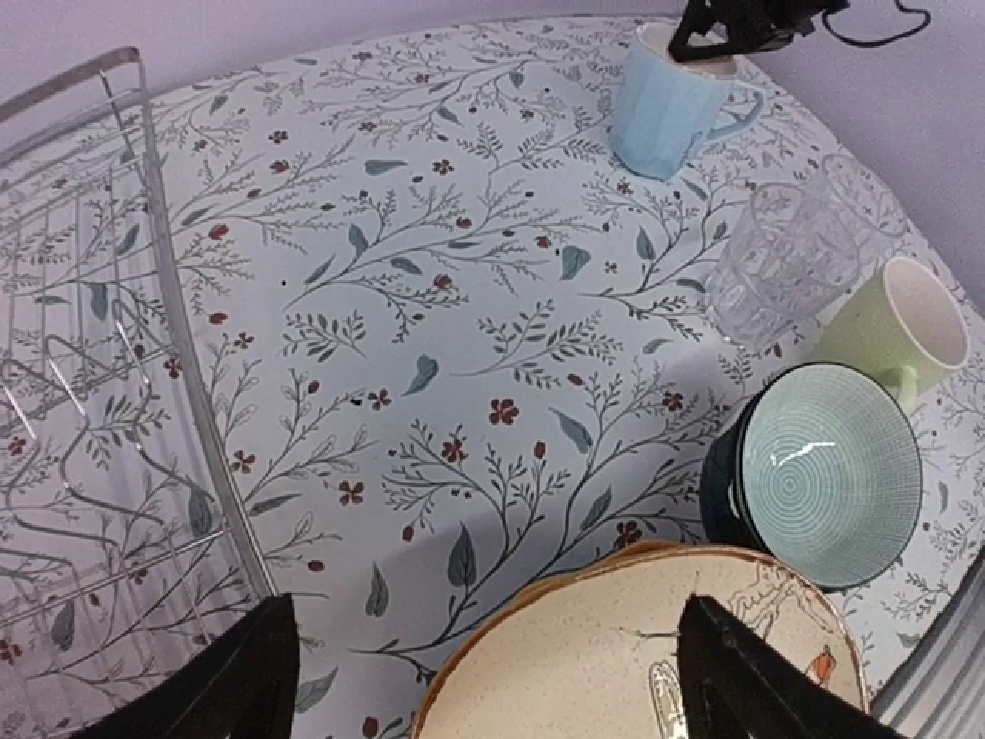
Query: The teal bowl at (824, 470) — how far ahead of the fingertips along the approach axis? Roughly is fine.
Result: 13 cm
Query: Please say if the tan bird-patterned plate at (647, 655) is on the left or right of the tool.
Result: Right
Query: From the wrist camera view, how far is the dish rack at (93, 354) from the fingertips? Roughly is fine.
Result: 32 cm
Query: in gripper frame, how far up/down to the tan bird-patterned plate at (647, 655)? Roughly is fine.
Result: Down 9 cm
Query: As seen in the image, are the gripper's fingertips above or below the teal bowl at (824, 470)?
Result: Below
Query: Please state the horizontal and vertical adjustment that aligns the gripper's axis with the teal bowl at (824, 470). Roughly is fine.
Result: Right 18 cm, then down 7 cm
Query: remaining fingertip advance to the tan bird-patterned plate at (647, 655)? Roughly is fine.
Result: 5 cm
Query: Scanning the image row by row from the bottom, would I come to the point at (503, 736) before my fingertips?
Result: Yes
